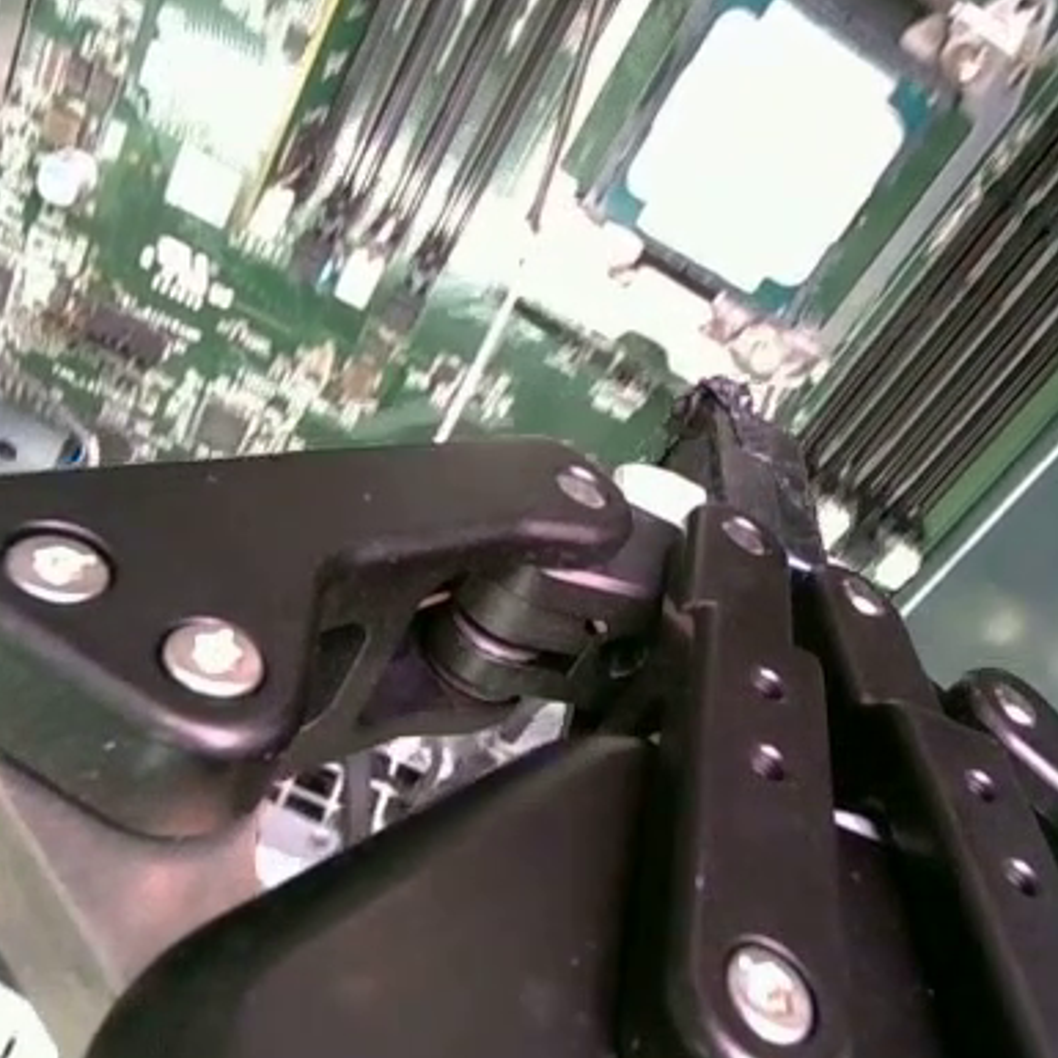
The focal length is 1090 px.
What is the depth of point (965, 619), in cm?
24.9
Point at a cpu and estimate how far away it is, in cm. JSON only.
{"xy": [768, 138], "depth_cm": 21.1}
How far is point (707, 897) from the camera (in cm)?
6.9
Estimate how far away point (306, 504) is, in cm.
9.3
